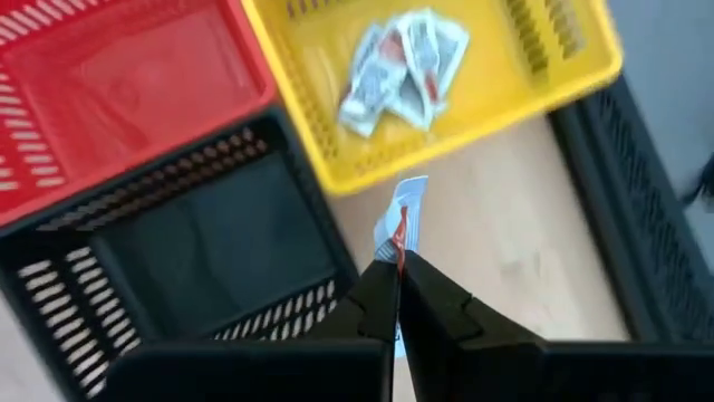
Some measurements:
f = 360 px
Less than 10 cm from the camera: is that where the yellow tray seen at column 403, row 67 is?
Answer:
No.
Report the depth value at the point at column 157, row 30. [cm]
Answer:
20.8 cm.
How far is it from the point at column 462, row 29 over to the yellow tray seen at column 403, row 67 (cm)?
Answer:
4.5 cm.
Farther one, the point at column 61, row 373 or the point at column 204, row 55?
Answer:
The point at column 204, row 55.
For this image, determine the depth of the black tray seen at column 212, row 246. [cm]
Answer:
21.8 cm.
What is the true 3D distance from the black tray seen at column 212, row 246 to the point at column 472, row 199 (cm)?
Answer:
16.2 cm.
